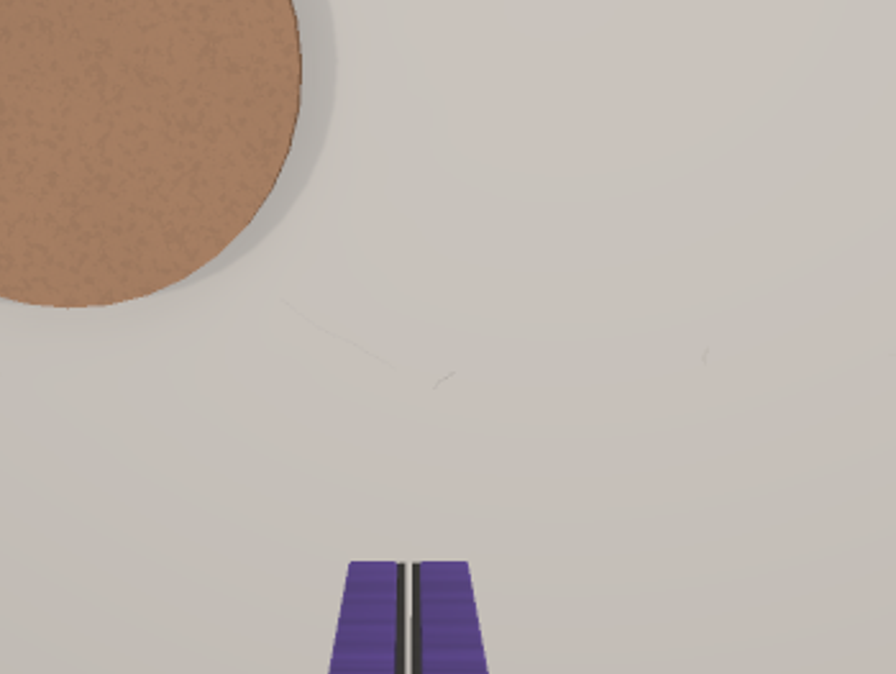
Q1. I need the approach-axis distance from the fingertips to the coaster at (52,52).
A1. 0.116 metres

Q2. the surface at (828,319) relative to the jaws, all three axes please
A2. 0.087 metres to the right, 0.009 metres up, 0.107 metres forward

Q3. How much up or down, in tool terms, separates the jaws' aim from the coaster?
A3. 0.063 metres up

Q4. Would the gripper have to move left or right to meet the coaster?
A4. left

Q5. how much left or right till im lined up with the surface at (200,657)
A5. 0.048 metres to the left

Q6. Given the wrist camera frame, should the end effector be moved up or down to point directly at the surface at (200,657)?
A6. down

